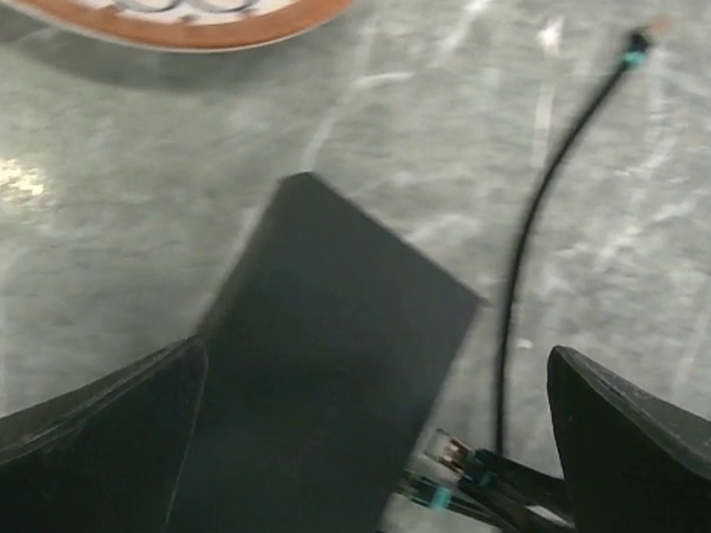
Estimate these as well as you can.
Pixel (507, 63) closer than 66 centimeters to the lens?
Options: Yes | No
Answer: Yes
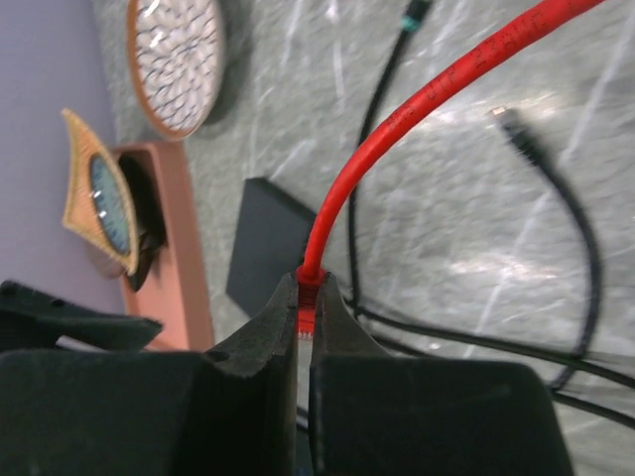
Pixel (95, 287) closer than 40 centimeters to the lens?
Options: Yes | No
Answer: No
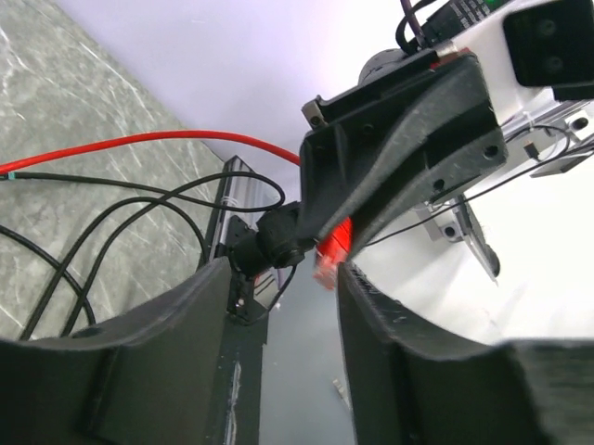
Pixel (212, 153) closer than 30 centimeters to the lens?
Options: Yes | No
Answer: No
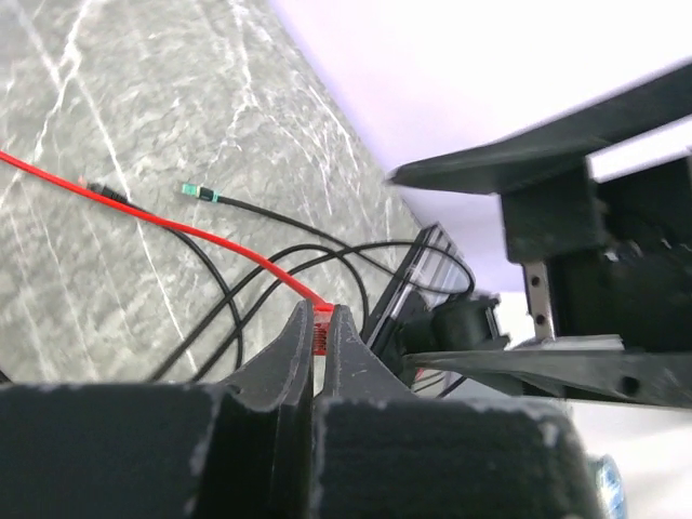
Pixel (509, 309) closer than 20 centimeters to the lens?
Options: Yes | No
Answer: No
